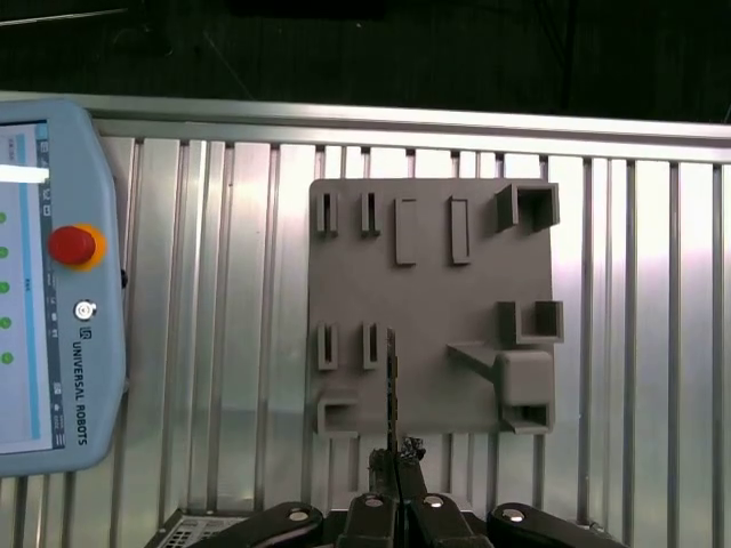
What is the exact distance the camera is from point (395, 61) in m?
1.193

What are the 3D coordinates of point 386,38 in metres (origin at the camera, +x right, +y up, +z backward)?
(0.056, 0.641, -1.196)

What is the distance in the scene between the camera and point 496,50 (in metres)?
1.201

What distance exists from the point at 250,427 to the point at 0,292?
22.3 centimetres

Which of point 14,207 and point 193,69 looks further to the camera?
point 193,69

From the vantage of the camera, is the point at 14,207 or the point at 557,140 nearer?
the point at 14,207

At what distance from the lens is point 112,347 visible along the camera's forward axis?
346 millimetres

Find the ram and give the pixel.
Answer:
(392, 384)

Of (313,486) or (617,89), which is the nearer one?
(313,486)

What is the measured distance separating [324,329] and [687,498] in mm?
346

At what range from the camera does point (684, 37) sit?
122.3 cm

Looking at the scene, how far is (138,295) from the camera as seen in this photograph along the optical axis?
1.258 feet

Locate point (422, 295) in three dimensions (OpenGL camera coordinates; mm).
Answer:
(48, -14, -383)

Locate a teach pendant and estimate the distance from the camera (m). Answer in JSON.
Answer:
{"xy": [51, 285], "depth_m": 0.349}

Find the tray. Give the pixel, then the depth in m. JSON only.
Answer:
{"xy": [456, 309], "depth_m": 0.383}

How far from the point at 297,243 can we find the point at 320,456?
0.595 feet

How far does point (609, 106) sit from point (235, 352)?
1238mm

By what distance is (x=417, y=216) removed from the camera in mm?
385

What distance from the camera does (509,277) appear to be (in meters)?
0.385

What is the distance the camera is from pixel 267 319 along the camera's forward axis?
38.6cm
